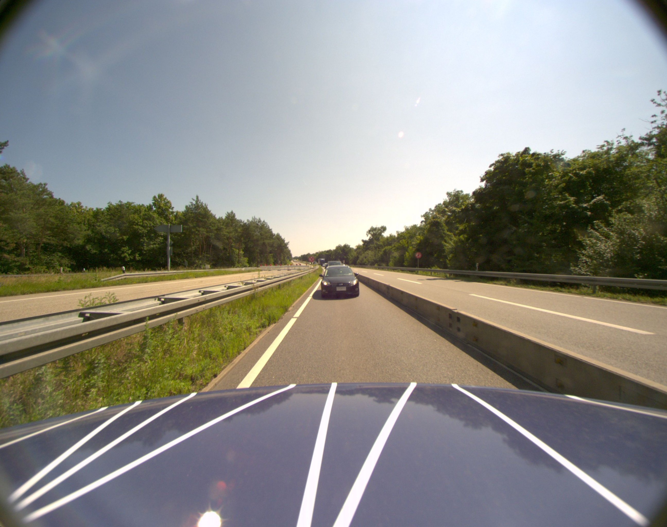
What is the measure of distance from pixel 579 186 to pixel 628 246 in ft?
39.4

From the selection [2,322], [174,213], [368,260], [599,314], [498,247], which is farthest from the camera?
[368,260]

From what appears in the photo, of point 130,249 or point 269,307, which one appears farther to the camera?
point 130,249

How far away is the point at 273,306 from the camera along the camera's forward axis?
7.77m

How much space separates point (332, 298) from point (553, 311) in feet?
26.3

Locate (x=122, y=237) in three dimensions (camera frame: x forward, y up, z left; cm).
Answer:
(4185, 503, 3792)

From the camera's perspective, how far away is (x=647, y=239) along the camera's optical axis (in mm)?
10156

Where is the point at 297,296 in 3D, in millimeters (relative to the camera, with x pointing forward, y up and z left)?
(10825, -1404, 1711)

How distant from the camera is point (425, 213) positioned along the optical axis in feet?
210

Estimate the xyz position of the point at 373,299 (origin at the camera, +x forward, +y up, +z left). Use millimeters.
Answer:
(10617, -1531, -1730)

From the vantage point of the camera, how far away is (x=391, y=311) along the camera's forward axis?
8.06 metres

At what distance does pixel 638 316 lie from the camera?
659cm

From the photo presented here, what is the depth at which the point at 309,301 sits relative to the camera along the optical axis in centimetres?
1042

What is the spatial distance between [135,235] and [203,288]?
4411 cm

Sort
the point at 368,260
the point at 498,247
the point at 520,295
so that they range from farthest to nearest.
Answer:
the point at 368,260, the point at 498,247, the point at 520,295

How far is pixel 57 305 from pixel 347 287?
10.8 metres

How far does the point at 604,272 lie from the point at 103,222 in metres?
62.5

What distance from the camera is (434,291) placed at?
12731 millimetres

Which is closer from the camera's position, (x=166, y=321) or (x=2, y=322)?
(x=166, y=321)

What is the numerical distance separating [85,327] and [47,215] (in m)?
46.7

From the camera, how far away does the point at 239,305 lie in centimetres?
754

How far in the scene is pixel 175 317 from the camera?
3791 mm

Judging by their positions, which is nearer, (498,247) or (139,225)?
(498,247)
